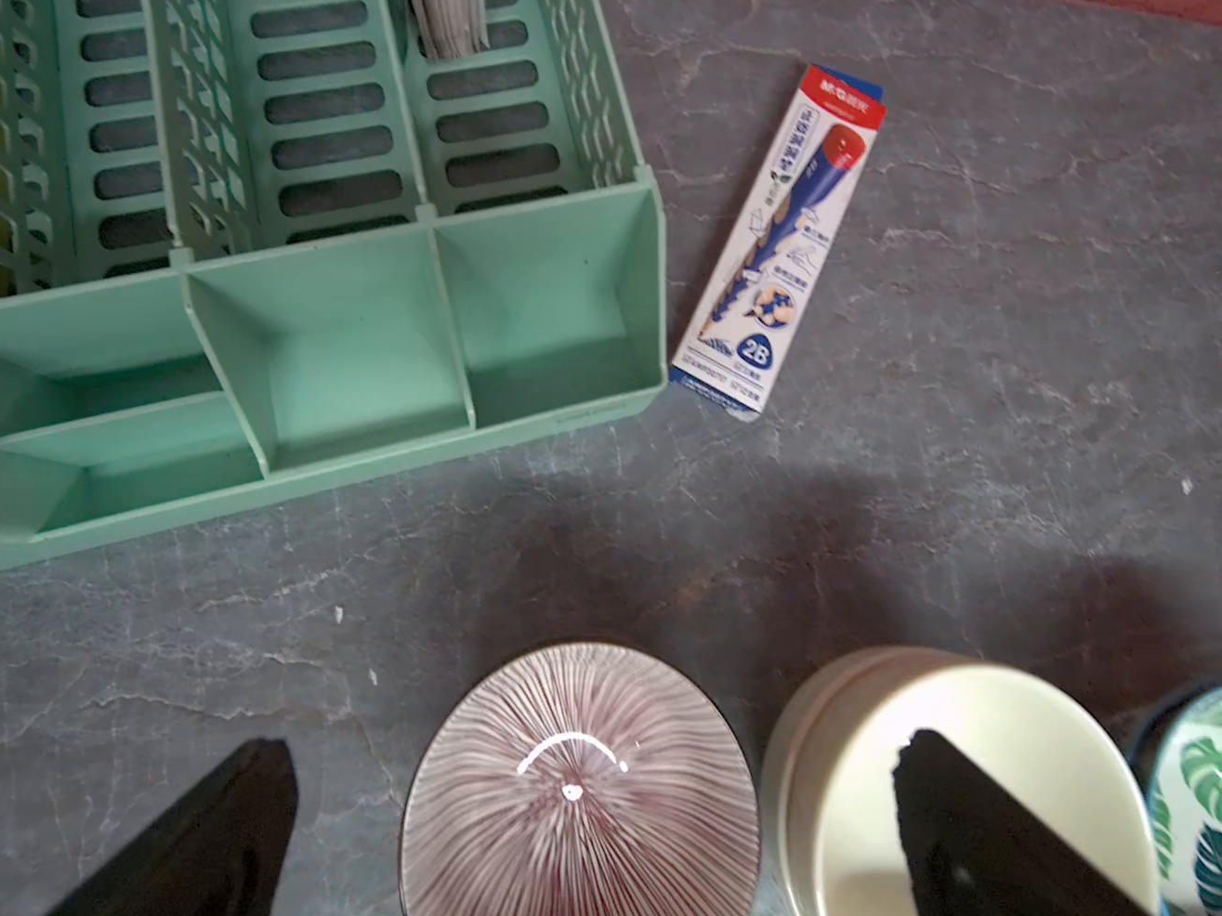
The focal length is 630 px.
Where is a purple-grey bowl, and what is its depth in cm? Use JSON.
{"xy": [575, 823], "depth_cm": 23.7}
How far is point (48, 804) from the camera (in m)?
0.24
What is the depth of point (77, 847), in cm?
24.1
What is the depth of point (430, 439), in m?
0.25
